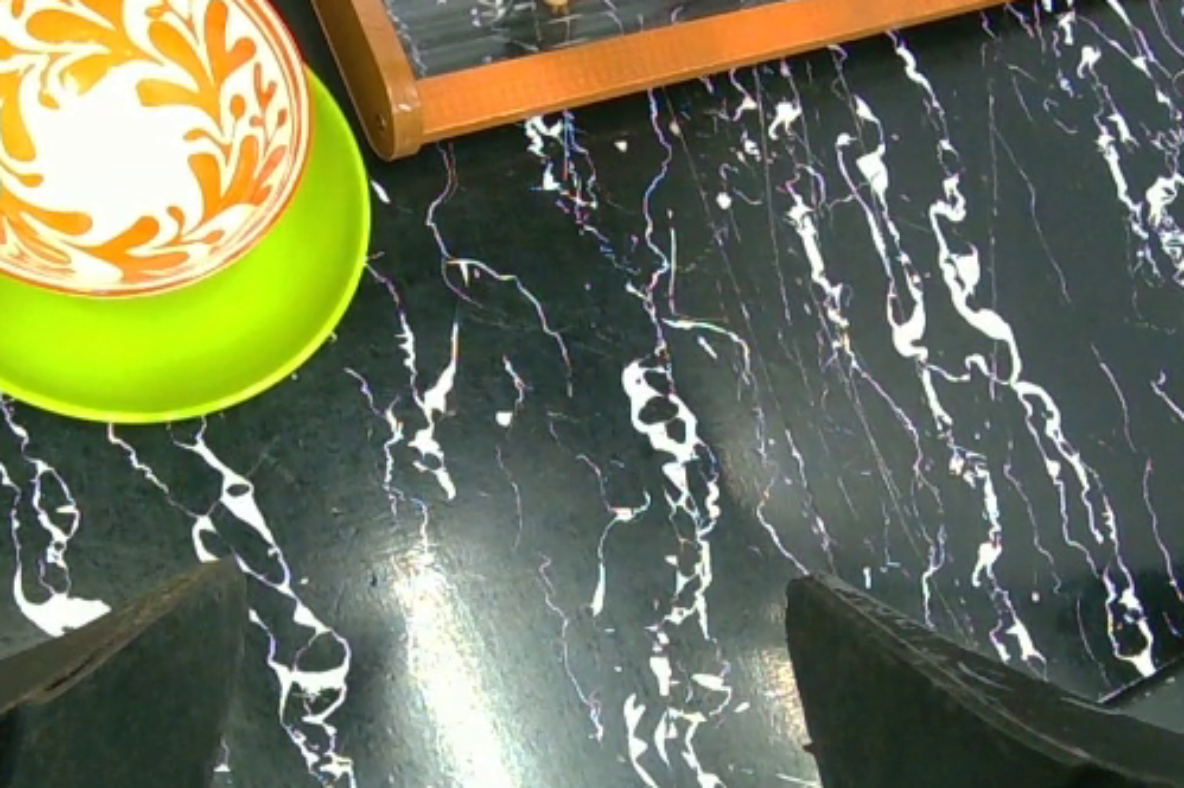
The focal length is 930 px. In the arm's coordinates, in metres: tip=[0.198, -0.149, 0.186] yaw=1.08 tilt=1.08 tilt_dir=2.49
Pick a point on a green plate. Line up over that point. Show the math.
Green plate: at (183, 352)
Spot straight below the gripper: (372, 615)
Offset right in the image ≈ -0.067 m
Offset up in the image ≈ 0.083 m
Image right, in the arm's axes = (cos(yaw), sin(yaw)) = (cos(1.08), sin(1.08)) = (0.471, 0.882)
Image up, in the arm's axes = (-sin(yaw), cos(yaw)) = (-0.882, 0.471)
Move = offset right × image right + offset up × image up = -0.067 × (0.471, 0.882) + 0.083 × (-0.882, 0.471) = (-0.105, -0.020) m
Goal = tip + move = (0.198, -0.149) + (-0.105, -0.020) = (0.093, -0.169) m
Distance to move = √((-0.105)² + (-0.020)²) = 0.107 m
Lined up before the move (within 0.02 m)? 0.107 ≥ 0.02, so no
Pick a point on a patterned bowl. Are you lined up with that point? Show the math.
Patterned bowl: at (84, 96)
Spot straight below the gripper: (372, 615)
Offset right in the image ≈ -0.103 m
Offset up in the image ≈ 0.161 m
Image right, in the arm's axes = (cos(yaw), sin(yaw)) = (cos(1.08), sin(1.08)) = (0.471, 0.882)
Image up, in the arm's axes = (-sin(yaw), cos(yaw)) = (-0.882, 0.471)
Move = offset right × image right + offset up × image up = -0.103 × (0.471, 0.882) + 0.161 × (-0.882, 0.471) = (-0.191, -0.015) m
Goal = tip + move = (0.198, -0.149) + (-0.191, -0.015) = (0.007, -0.164) m
Distance to move = √((-0.191)² + (-0.015)²) = 0.192 m
Lined up (within 0.02 m)? 0.192 ≥ 0.02, so no
